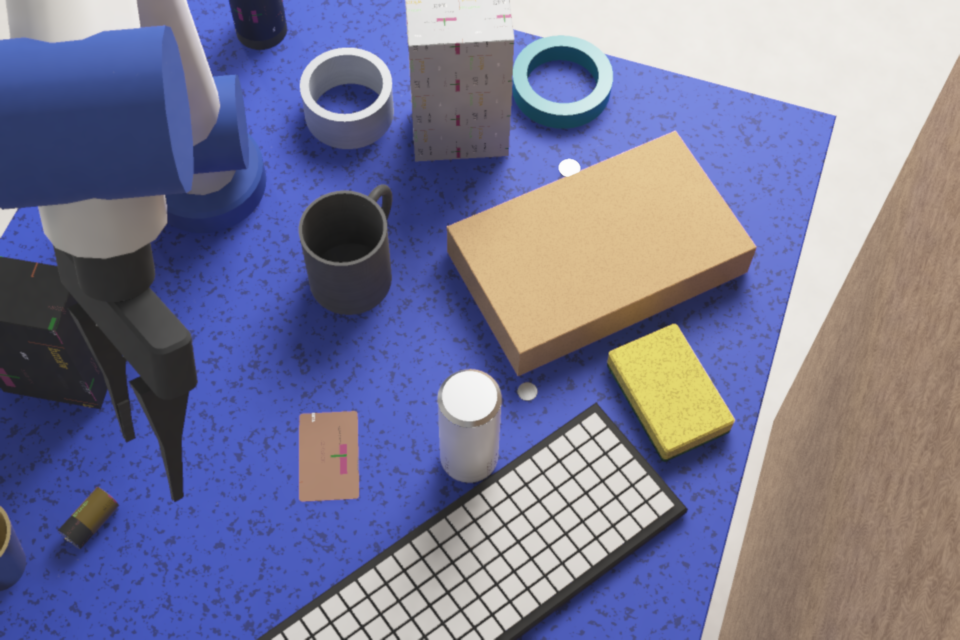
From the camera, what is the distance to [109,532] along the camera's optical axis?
3.895 feet

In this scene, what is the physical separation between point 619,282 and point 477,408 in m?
0.231

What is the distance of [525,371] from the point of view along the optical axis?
4.136 ft

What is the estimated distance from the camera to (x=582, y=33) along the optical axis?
7.966 ft

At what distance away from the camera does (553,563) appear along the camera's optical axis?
1.160 metres

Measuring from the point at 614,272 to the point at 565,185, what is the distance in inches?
4.20

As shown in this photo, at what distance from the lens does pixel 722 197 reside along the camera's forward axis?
1.359m

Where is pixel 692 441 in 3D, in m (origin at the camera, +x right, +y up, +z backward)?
(0.192, -0.110, -1.207)

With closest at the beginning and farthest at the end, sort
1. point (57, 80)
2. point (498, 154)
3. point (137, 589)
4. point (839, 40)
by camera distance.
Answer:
point (57, 80) < point (137, 589) < point (498, 154) < point (839, 40)

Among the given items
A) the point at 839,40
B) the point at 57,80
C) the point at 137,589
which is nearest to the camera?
the point at 57,80

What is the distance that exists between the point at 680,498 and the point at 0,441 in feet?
2.043

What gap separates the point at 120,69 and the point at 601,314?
64.2cm

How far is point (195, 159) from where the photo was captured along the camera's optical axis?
124.5 cm

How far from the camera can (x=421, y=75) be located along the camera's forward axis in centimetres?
125.2

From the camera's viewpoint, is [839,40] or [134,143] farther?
[839,40]

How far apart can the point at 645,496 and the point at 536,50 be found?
19.81 inches

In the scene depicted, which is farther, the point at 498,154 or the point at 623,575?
the point at 498,154

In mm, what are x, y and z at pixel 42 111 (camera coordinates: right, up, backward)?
(-221, 106, -677)

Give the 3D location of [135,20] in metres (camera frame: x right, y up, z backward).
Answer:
(-0.189, 0.164, -0.734)

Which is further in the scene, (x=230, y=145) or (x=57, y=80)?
(x=230, y=145)

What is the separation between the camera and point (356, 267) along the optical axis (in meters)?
1.216

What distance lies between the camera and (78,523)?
1.164 metres

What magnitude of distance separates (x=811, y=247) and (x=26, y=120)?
173.0 centimetres
